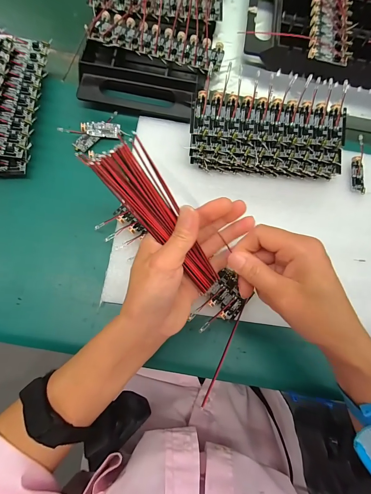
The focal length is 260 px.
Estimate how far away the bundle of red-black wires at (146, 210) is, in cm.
19.9
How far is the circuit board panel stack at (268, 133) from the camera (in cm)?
28.6
